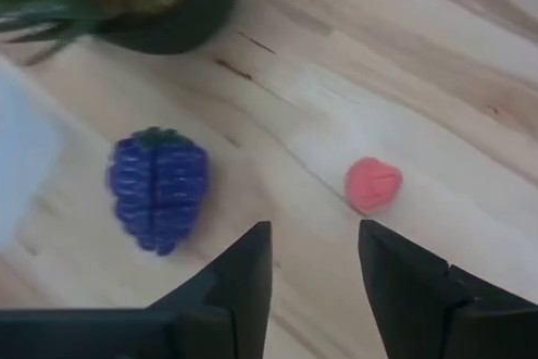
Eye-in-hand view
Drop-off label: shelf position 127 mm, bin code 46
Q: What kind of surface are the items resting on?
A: A light wood-grain surface
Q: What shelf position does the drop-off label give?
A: The label gives a shelf position of 127 mm.
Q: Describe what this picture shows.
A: A dark two-fingered gripper is above a pale surface with a purple grape-shaped object, a small pinkish-red lump, and part of something green at the top edge.
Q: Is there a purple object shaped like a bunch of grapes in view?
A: Yes, there is.
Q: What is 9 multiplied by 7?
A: 63
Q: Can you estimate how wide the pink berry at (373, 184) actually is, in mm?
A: 27 mm.
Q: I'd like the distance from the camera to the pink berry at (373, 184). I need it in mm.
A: 166 mm.
